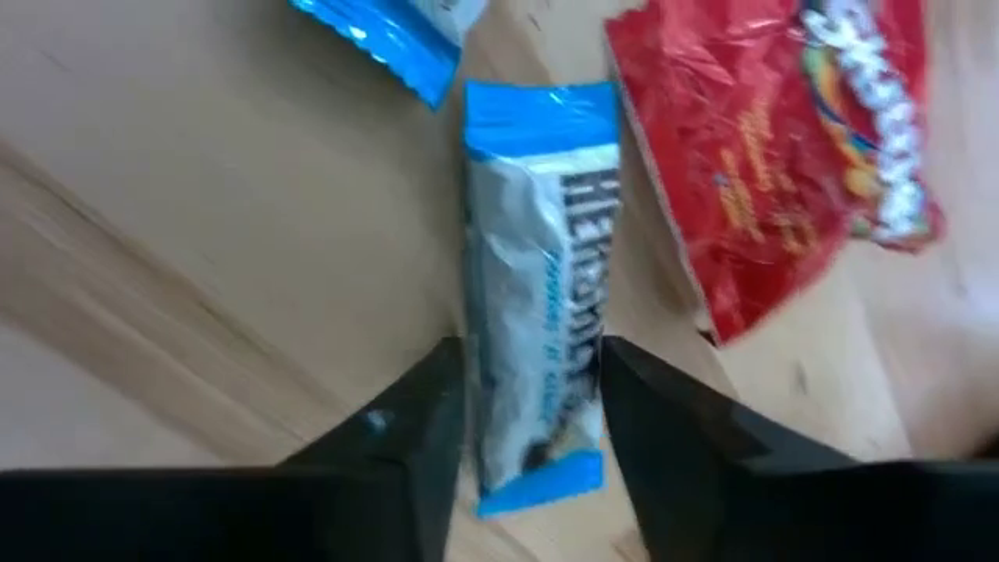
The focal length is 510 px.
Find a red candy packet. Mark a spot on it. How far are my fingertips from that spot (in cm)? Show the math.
Where the fingertips would meet: at (547, 364), depth ≈ 10.9 cm
Red candy packet: at (775, 102), depth ≈ 10.2 cm
Forward = object depth − fingertip depth = 10.2 − 10.9 = -0.7 cm
Right of the fingertips ≈ 4.5 cm
Down from the fingertips ≈ -5.4 cm
Straight-line distance = √(forward² + right² + down²) = √((-0.7)² + 4.5² + (-5.4)²) = 7.1 cm
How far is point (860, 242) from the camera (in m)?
0.136
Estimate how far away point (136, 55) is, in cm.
7.7
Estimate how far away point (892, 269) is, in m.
0.143
